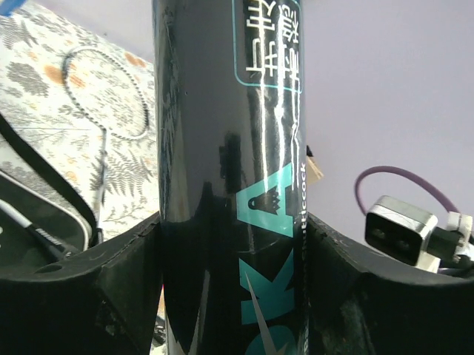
### Tell me how far into the scene the black tube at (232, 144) sits, measured from the camera. Roughly is fine. Spell it out.
ten centimetres

### Is the strap at (24, 149) beyond where the jaws end up after a 10 centimetres advance along their pointing direction?
yes

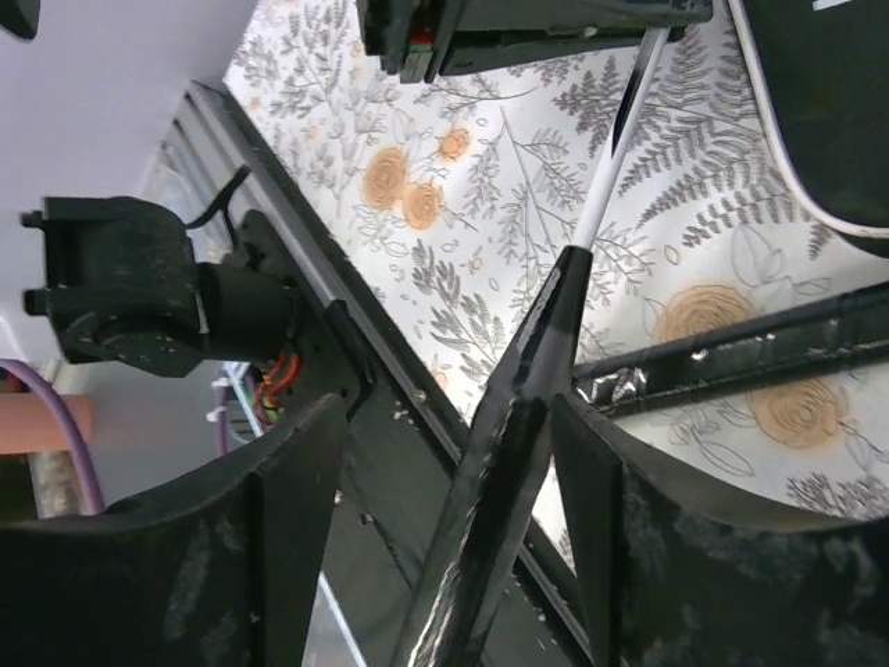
### Tell me how far into the scene the white shaft sits, measured from the camera. Roughly is fine. Spell it out.
sixteen centimetres

